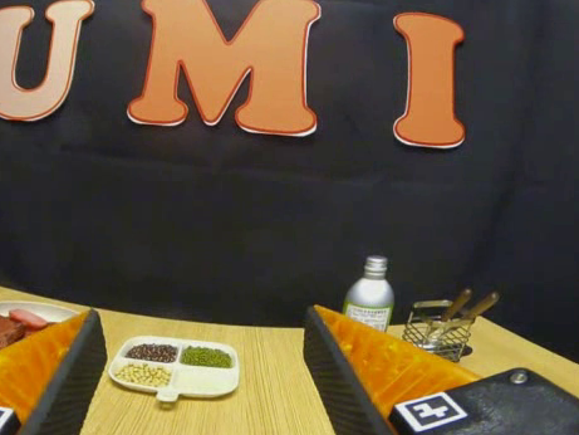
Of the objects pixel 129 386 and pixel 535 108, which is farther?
pixel 535 108

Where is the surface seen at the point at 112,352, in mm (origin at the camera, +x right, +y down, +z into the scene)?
(-218, 214, 483)

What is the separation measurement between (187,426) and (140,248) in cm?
49.1

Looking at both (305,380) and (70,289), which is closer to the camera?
(305,380)

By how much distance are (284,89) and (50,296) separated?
28.23 inches

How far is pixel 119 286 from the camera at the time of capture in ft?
2.566

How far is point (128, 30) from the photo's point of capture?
27.90 inches

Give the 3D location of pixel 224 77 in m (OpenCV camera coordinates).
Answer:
(-0.117, -0.300, 0.723)

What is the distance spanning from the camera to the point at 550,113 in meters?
0.791

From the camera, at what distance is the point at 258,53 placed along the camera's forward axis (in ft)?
2.365

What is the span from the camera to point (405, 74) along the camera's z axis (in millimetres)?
755

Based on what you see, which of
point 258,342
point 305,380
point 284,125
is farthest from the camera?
point 284,125

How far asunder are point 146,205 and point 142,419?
50.2cm

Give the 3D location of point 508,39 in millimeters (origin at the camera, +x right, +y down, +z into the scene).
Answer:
(531, -423, 770)

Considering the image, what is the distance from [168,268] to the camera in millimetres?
775

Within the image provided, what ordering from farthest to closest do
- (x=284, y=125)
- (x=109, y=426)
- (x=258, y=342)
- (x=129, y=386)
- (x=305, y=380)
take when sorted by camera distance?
(x=284, y=125), (x=258, y=342), (x=305, y=380), (x=129, y=386), (x=109, y=426)

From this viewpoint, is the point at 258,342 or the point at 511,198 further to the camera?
the point at 511,198

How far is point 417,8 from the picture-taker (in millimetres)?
745

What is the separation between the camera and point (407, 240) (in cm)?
79.5

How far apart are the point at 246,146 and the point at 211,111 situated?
101 millimetres

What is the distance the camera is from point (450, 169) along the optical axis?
30.95 inches

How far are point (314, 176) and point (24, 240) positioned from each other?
654 mm

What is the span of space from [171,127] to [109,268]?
352 millimetres
